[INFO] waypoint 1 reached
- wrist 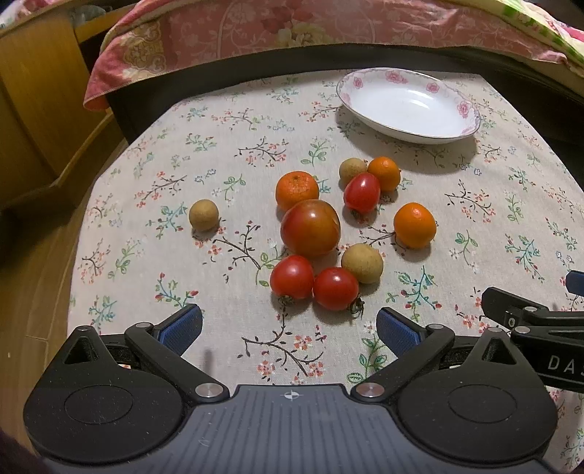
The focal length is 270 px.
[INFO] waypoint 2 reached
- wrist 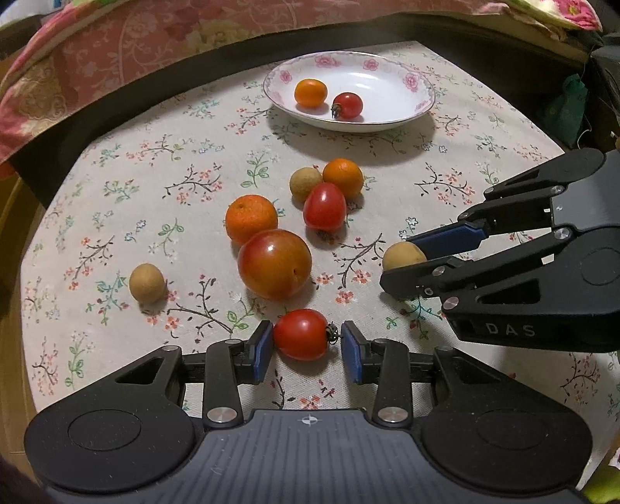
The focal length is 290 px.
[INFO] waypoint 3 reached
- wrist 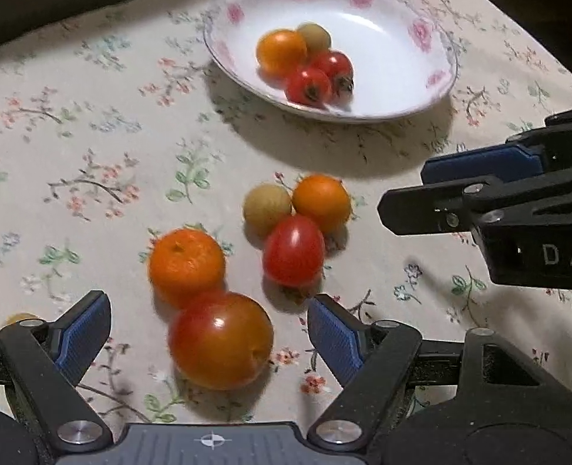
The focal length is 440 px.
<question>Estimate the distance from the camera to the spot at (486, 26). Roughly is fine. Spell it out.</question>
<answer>Three hundred seventy-two millimetres.</answer>
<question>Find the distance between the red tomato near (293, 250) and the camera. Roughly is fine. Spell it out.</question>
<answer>One hundred ninety-eight millimetres.</answer>
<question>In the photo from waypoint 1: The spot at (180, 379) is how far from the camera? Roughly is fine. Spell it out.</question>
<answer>Sixty-three millimetres.</answer>
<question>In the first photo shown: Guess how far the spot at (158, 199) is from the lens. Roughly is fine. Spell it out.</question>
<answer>Two hundred fifty-three millimetres.</answer>
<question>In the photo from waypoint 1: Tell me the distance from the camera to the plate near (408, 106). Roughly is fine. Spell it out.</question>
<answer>Three hundred one millimetres.</answer>
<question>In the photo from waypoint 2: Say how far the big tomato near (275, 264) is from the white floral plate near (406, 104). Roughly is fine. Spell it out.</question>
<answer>Two hundred forty-one millimetres.</answer>
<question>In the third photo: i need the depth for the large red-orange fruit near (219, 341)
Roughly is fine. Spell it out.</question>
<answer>One hundred sixty millimetres.</answer>
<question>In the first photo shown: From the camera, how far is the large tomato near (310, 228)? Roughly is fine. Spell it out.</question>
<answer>One hundred seventy-nine millimetres.</answer>
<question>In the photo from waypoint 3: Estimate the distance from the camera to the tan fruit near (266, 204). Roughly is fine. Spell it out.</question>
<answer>Two hundred sixteen millimetres.</answer>
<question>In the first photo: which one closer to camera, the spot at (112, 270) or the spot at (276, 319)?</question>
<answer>The spot at (276, 319).</answer>
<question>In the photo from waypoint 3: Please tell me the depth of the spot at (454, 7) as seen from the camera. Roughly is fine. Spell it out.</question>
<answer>Three hundred eighty-four millimetres.</answer>
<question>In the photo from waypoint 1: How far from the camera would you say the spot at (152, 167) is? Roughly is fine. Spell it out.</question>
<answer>Two hundred eighty-four millimetres.</answer>
